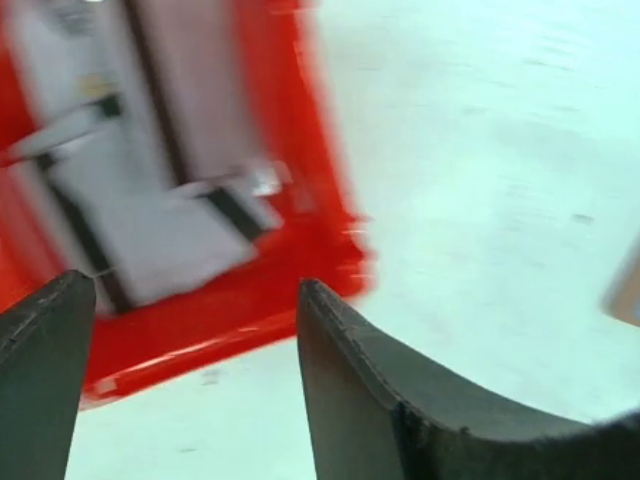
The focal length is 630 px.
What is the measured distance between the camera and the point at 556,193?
332 millimetres

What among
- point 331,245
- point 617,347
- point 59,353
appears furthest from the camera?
point 617,347

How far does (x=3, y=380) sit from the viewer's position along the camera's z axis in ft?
0.28

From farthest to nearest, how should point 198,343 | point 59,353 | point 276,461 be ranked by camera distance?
point 276,461
point 198,343
point 59,353

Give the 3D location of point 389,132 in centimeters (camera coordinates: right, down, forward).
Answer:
(3.1, -4.9, 29.5)

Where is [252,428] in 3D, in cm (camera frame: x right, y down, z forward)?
(-3.6, 9.8, 33.1)

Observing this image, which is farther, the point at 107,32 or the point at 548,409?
the point at 548,409

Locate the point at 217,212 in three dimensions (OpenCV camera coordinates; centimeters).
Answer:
(-4.4, -1.2, 26.7)

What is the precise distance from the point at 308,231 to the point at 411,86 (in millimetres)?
83

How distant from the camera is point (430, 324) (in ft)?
1.11

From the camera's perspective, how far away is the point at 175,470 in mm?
328

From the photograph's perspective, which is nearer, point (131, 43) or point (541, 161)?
point (131, 43)

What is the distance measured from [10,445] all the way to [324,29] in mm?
223

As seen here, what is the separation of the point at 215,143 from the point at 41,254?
8.4 centimetres

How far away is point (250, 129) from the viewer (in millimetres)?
258

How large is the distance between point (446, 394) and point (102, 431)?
267 millimetres

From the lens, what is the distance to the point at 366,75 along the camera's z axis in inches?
11.09

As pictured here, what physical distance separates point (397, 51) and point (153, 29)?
10.9 centimetres

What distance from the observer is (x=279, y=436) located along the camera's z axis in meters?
0.34

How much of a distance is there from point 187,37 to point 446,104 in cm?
12.4

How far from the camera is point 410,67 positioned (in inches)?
11.28

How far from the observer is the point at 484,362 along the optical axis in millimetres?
358

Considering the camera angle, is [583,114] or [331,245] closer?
[331,245]
